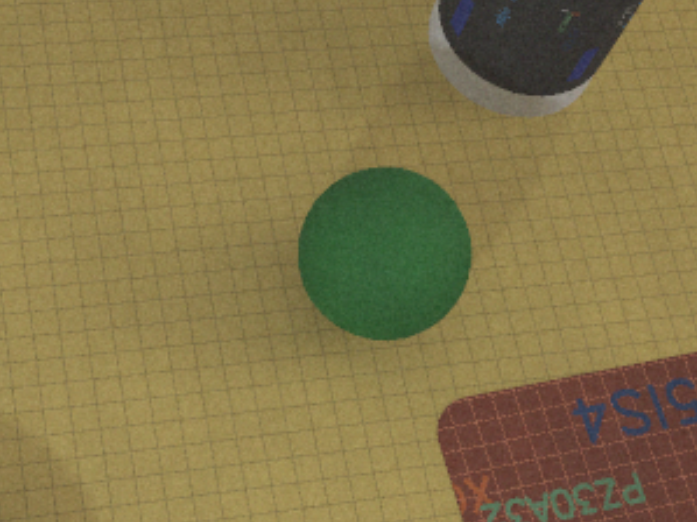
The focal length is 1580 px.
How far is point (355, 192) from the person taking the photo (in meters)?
0.496

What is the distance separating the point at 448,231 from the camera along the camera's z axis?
0.496 metres

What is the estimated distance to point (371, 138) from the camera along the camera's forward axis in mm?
567

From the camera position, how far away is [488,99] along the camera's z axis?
579 millimetres

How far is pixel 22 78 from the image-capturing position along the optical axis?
0.547 m

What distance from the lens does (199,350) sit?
517 mm

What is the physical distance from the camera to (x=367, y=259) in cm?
48.7

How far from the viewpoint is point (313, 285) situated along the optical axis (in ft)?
1.646
